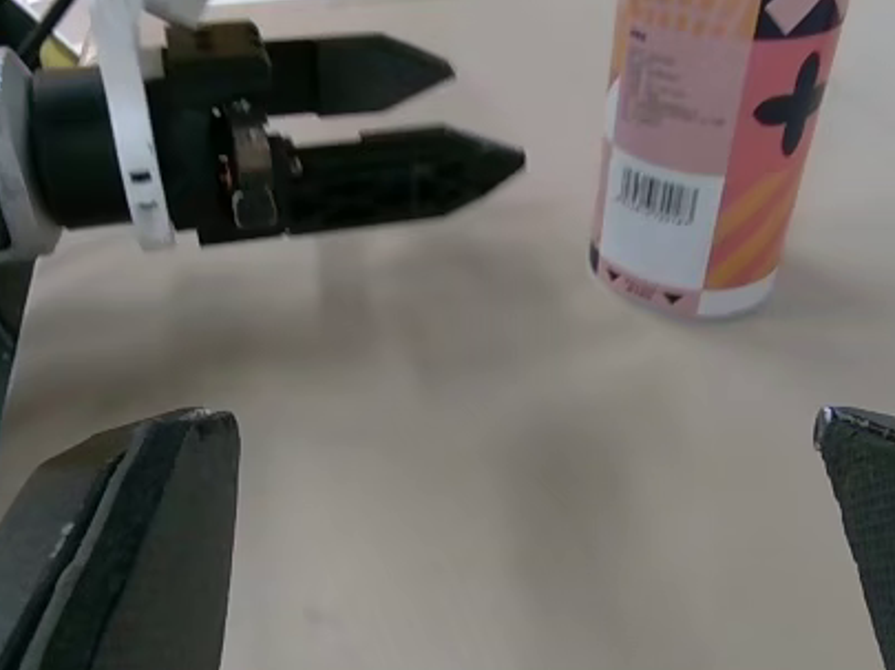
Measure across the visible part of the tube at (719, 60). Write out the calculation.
Physical size: about 6.4 cm
Edges: (612, 49), (830, 72)
Size in pixels = sqrt((830 - 612)^2 + (72 - 49)^2) = 219 px
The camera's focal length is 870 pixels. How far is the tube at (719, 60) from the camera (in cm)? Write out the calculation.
Distance from the camera = focal length * physical size / size in pixels = 870 * 6.4 / 219 = 25.4 cm
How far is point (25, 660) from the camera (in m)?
0.056
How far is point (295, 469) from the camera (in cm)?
24.5
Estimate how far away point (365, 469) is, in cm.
24.3
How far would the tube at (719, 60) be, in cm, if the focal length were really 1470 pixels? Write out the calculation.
Distance from the camera = focal length * physical size / size in pixels = 1470 * 6.4 / 219 = 43.0 cm
